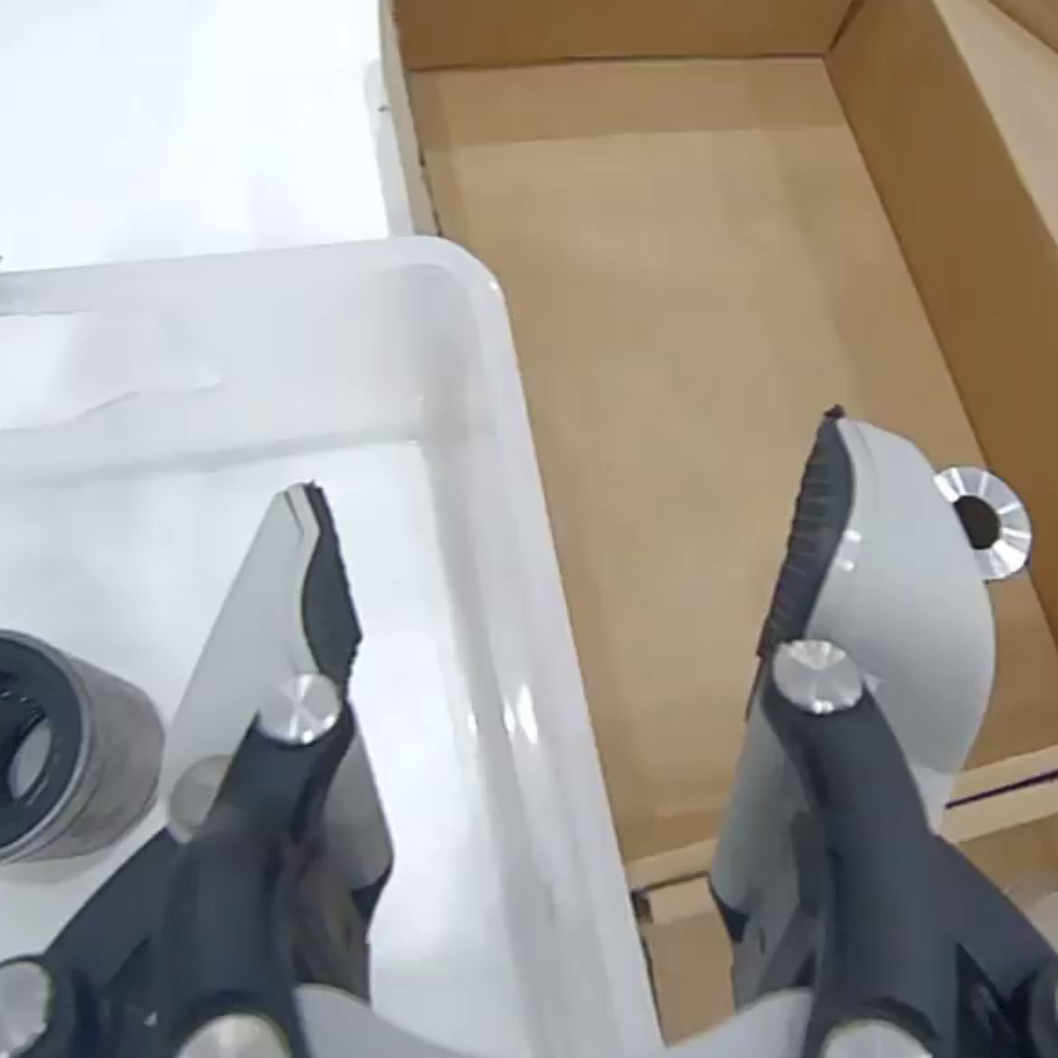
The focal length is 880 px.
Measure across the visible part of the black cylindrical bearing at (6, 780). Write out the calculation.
Actual span ≈ 5.0 cm
Endpoints: (6, 632), (6, 864)
Span in the image = 864 - 632 = 232 px
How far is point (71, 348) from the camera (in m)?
0.218
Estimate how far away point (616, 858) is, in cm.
18.0
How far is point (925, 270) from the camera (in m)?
0.358
